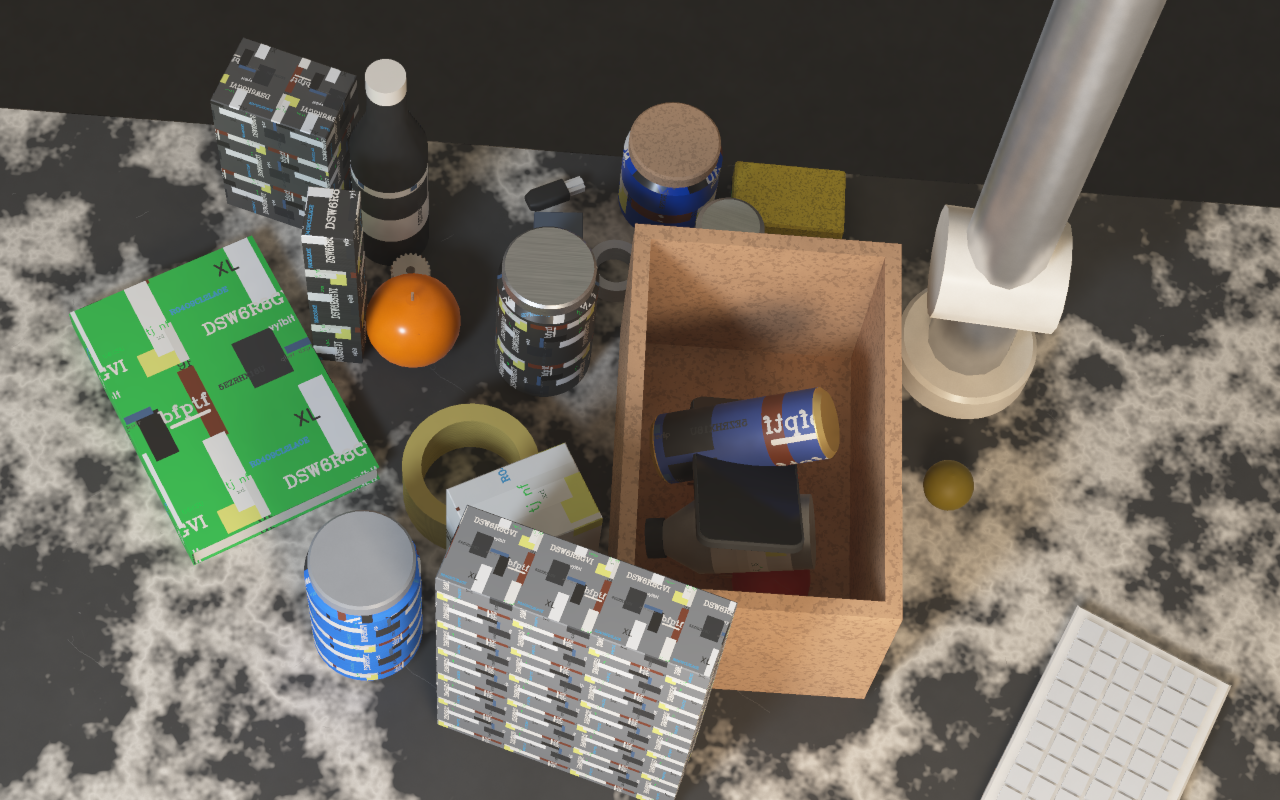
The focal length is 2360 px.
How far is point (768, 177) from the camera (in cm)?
194.7
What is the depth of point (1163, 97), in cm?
292.6
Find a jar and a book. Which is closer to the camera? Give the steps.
Jar: at (364, 594), depth ≈ 163.7 cm
Book: at (224, 399), depth ≈ 183.0 cm
Depths: 163.7 < 183.0
Closer to the camera: jar
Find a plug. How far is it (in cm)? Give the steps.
Location: (553, 193)
Opposite edges: (526, 203), (583, 183)
Apparent size = sqrt((583 - 526)^2 + (203 - 183)^2) = 60 px
True size ≈ 5.1 cm
Depth = focal length * true size / apparent size = 2360 * 5.1 / 60 = 200.6 cm
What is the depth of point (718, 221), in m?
1.804
